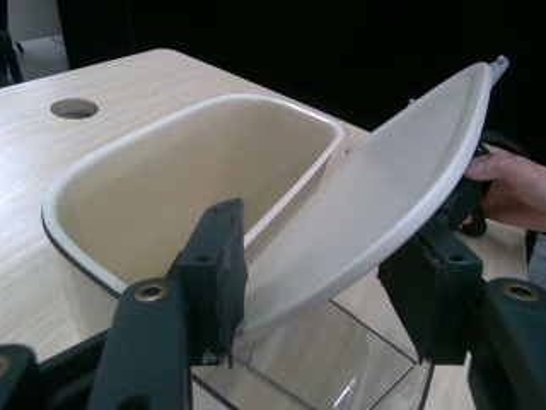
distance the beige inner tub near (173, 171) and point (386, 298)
0.206 m
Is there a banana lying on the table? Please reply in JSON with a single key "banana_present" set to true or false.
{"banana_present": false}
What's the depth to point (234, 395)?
0.226 m
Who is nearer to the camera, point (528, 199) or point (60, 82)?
Point (528, 199)
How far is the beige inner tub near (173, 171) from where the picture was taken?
0.197 m
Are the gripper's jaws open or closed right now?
Open
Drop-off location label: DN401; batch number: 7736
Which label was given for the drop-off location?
The drop-off location label is DN401.
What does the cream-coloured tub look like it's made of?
Plastic
